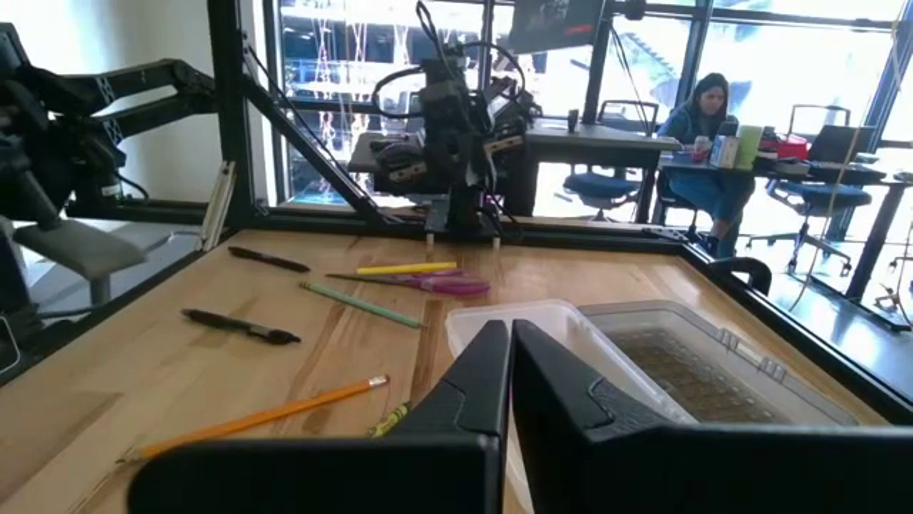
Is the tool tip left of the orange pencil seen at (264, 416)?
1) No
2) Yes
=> 1
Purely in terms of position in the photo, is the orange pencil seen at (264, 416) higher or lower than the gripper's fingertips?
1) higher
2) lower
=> 2
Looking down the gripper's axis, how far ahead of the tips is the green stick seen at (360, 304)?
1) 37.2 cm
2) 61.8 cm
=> 1
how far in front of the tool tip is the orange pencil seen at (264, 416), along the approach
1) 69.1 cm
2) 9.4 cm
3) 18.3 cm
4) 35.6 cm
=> 3
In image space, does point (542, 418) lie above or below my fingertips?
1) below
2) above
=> 1
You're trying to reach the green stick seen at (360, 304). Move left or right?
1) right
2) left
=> 2
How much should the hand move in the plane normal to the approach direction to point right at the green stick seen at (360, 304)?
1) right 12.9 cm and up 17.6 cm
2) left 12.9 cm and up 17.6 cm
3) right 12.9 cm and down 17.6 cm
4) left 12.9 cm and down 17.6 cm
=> 4
